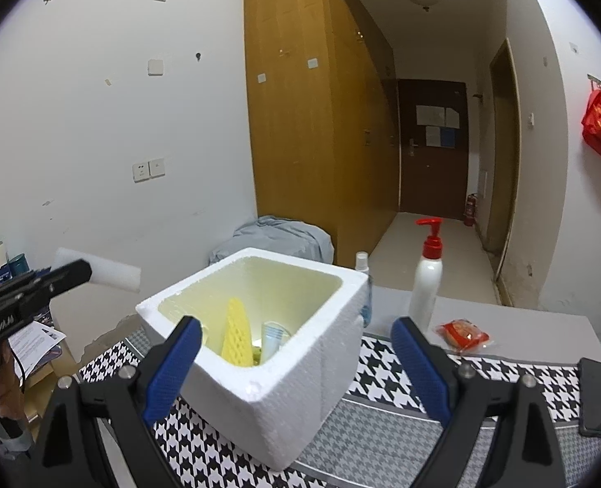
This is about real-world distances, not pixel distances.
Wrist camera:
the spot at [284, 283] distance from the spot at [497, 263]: 2.52 m
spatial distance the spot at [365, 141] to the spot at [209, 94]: 1.19 m
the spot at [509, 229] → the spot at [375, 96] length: 1.66 m
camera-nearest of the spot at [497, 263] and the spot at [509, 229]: The spot at [509, 229]
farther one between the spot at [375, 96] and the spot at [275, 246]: The spot at [375, 96]
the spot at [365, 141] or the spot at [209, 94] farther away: The spot at [365, 141]
